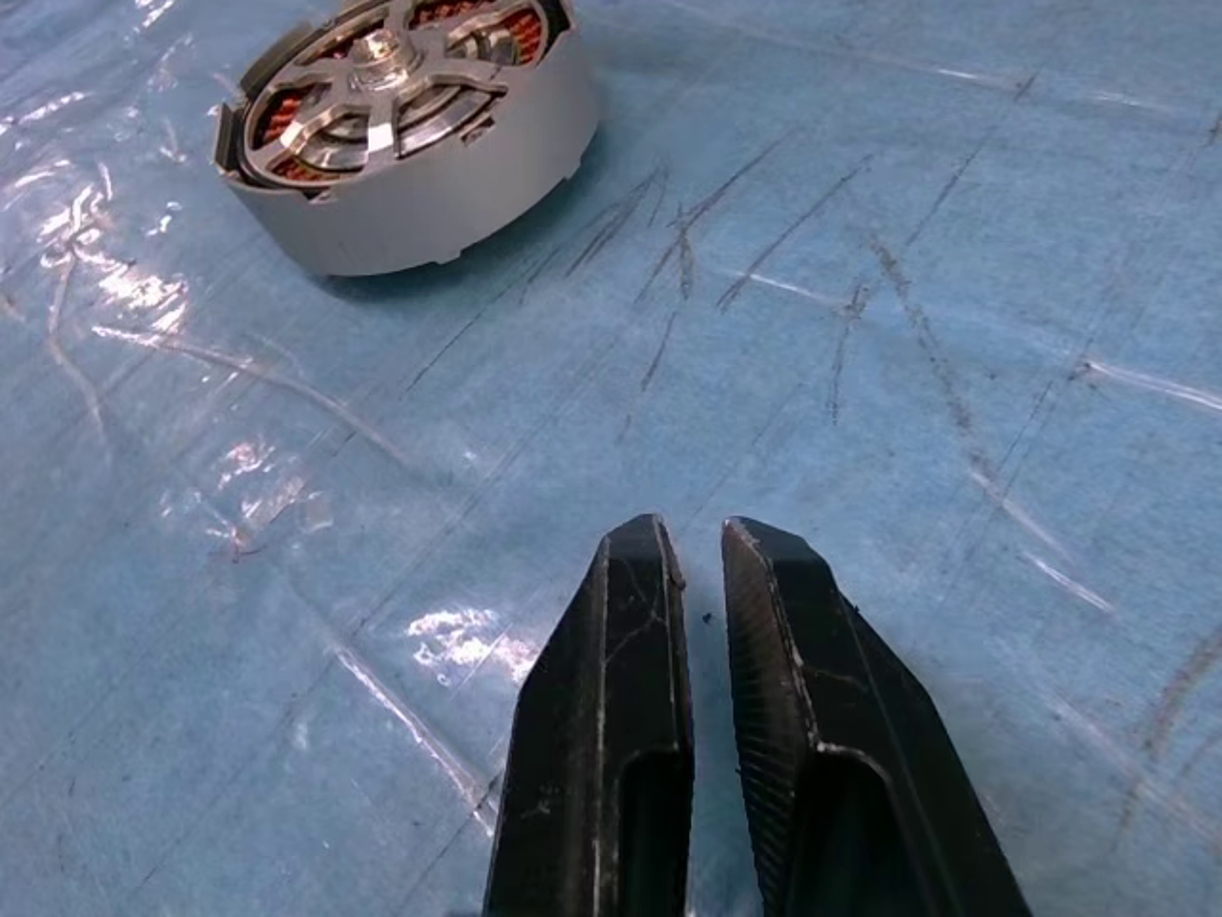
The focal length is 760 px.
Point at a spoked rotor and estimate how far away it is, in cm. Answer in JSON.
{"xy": [392, 86], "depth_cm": 17.1}
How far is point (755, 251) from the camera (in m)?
0.155
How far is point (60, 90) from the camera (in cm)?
34.2
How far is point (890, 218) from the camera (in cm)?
14.9
